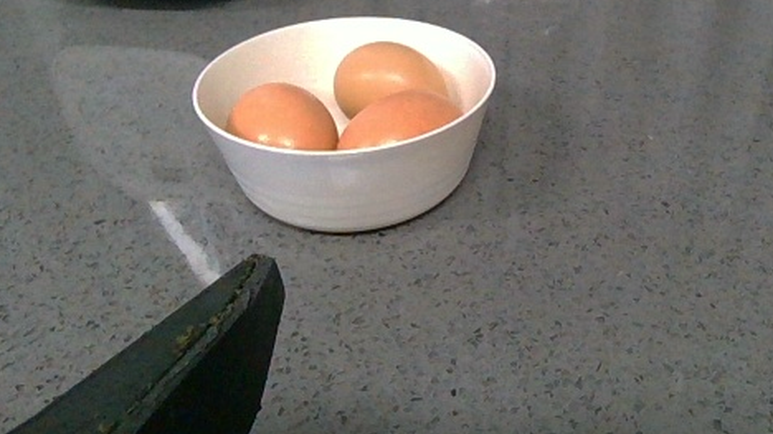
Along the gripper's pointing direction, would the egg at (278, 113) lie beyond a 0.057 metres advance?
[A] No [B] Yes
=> [B]
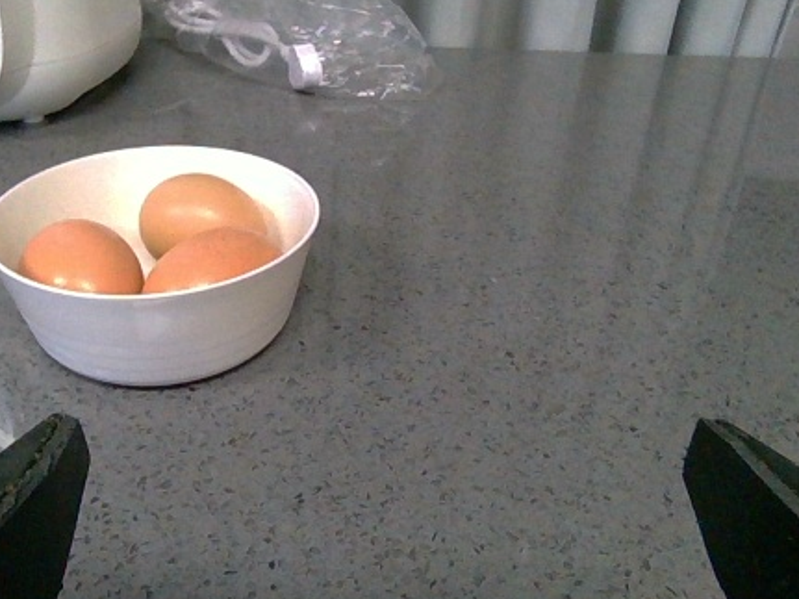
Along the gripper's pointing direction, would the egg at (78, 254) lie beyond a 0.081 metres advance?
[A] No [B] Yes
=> [B]
